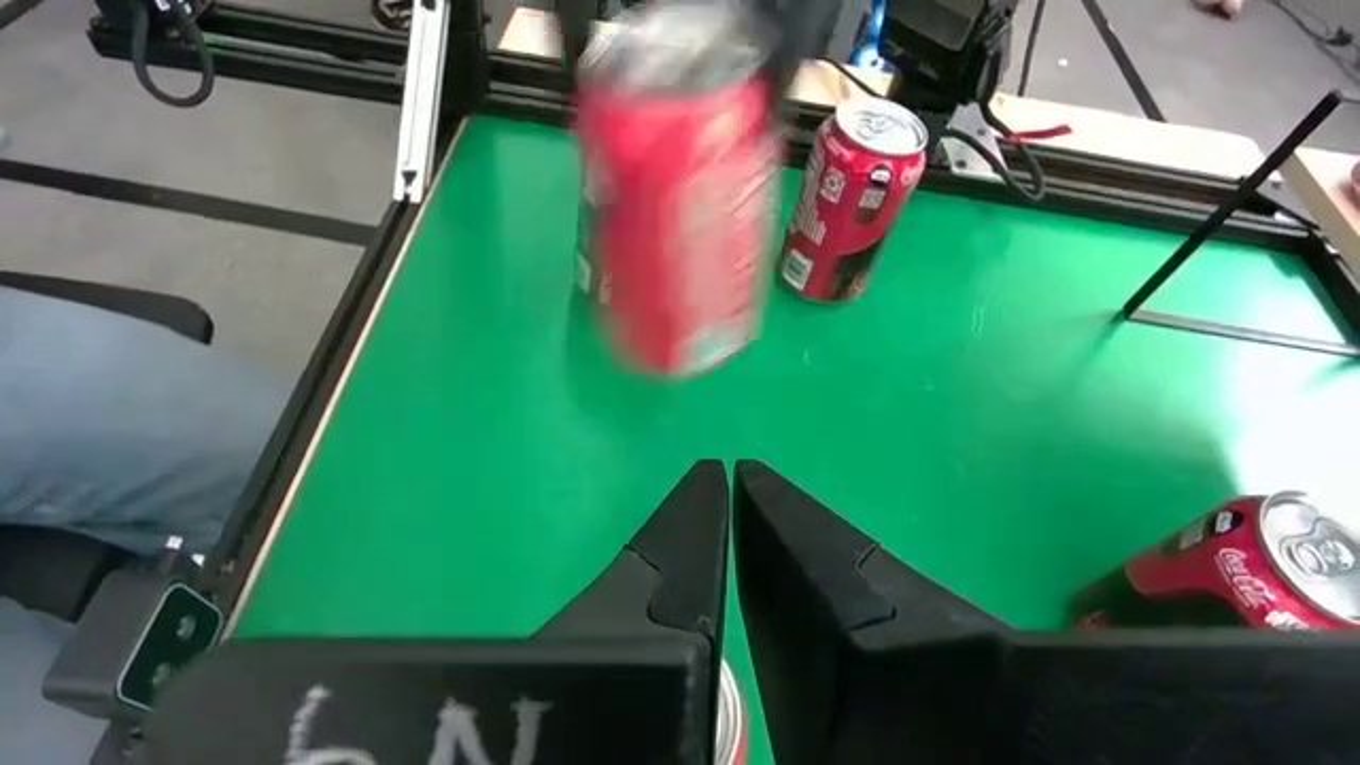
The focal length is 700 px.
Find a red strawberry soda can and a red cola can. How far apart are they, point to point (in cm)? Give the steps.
Red strawberry soda can: at (676, 130), depth ≈ 19.5 cm
Red cola can: at (865, 162), depth ≈ 38.0 cm
Gap across the image ≈ 11.5 cm
Depth gap = 38.0 - 19.5 = 18.5 cm
Distance = sqrt(gap across the image^2 + depth gap^2) = sqrt(11.5^2 + 18.5^2) = 21.8 cm
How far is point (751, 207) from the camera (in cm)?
22.1
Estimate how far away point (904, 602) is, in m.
0.063
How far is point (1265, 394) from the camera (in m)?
0.481
